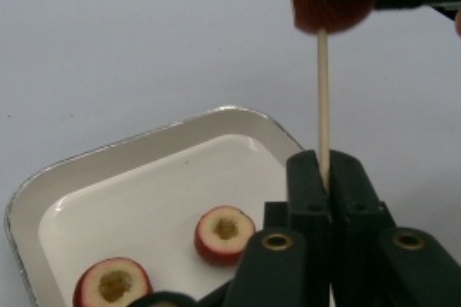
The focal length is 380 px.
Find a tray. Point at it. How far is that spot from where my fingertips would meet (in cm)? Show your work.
Where the fingertips would meet: pixel (313, 185), depth ≈ 11.4 cm
Tray: pixel (114, 204), depth ≈ 19.8 cm
Ahead = object depth - fingertip depth = 19.8 - 11.4 = 8.4 cm
Right of the fingertips ≈ -9.8 cm
Down from the fingertips ≈ 1.6 cm
Total distance = √(ahead² + right² + down²) = √(8.4² + (-9.8)² + 1.6²) = 13.0 cm
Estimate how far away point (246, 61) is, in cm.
31.2
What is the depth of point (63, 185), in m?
0.19
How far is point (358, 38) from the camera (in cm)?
37.5
